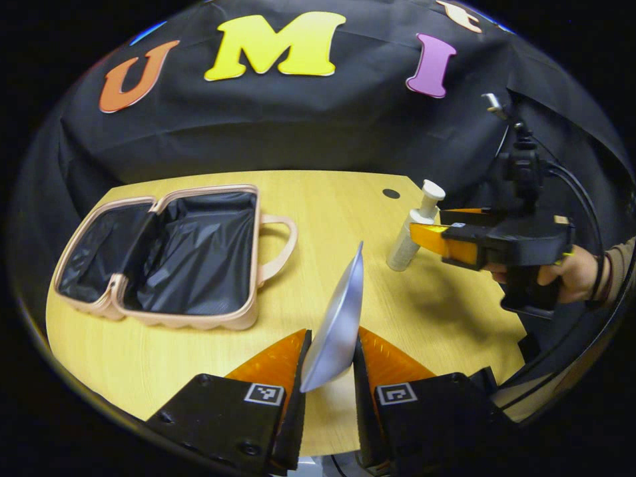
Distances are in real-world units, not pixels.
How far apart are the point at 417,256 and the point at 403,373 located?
14.53 inches

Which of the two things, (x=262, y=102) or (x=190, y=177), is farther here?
(x=190, y=177)

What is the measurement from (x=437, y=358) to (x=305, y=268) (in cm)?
28.1

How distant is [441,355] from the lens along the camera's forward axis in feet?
0.797

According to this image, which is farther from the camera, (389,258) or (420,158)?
(420,158)

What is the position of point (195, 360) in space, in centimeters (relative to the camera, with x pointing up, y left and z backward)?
(-18.9, 17.6, -20.9)

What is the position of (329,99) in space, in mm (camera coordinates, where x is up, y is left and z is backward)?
(410, -20, -437)

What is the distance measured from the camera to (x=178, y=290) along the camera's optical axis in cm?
26.8

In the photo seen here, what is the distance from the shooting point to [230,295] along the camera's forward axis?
0.924 feet

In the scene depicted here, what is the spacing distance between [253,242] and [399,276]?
260mm

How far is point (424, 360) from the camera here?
23.9cm

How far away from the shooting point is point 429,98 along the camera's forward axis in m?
0.435

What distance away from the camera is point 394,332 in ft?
0.910

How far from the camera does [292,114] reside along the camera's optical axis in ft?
1.511

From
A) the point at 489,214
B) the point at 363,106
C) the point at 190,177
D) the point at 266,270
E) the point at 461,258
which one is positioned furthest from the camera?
the point at 190,177

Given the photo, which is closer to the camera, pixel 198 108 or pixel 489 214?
pixel 489 214

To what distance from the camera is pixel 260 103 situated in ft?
1.372

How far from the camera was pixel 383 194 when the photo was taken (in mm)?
570

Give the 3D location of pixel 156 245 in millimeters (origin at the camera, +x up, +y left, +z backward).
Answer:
(-13, 295, -300)

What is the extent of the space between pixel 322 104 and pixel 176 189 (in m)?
0.489

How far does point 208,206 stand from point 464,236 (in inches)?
17.48

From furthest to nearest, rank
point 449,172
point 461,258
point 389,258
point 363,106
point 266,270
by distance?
1. point 449,172
2. point 363,106
3. point 389,258
4. point 266,270
5. point 461,258

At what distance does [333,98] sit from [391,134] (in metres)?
0.215
